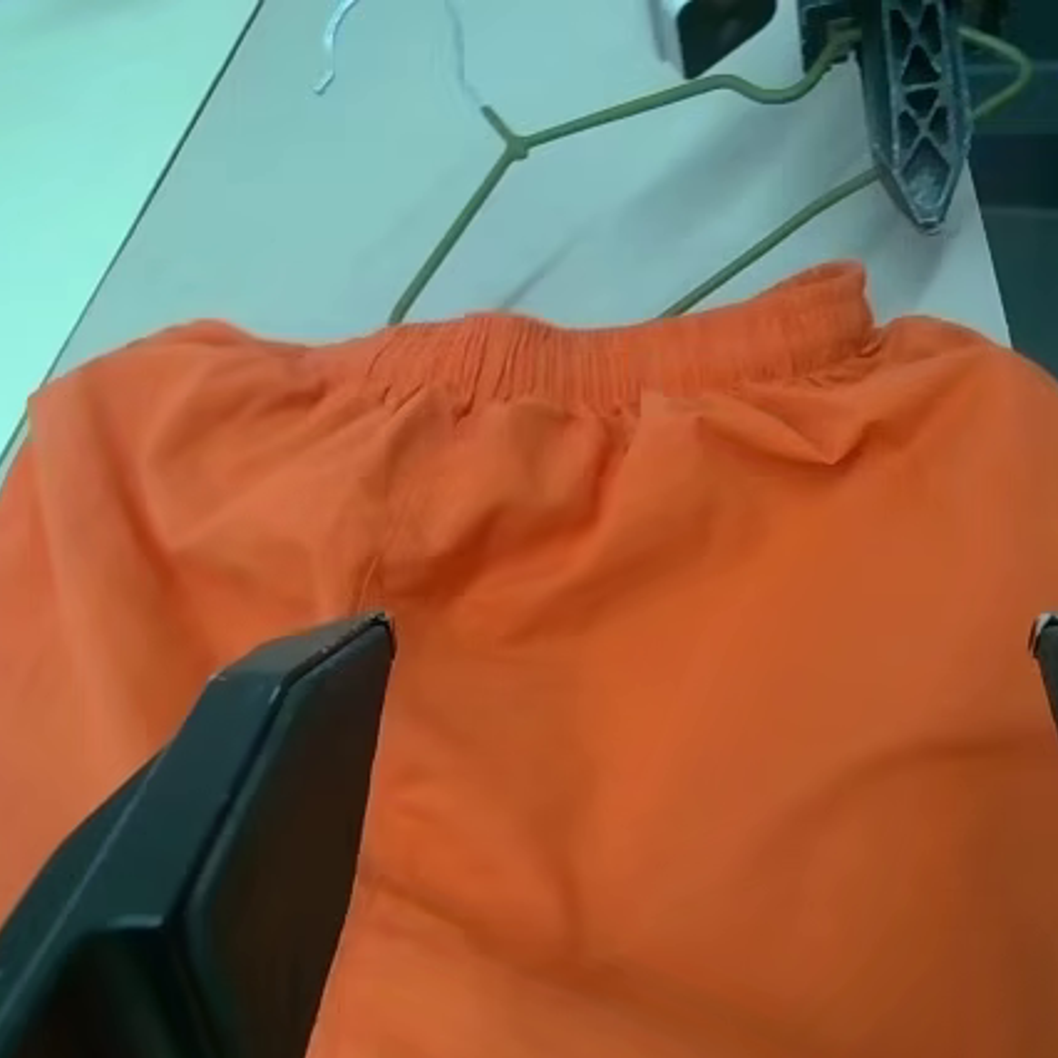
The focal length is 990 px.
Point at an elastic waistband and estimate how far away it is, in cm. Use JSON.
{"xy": [808, 324], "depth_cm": 26.7}
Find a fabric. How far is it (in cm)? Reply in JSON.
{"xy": [726, 843], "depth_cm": 20.8}
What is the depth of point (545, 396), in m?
0.270
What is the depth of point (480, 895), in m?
0.212
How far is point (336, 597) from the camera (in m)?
0.234
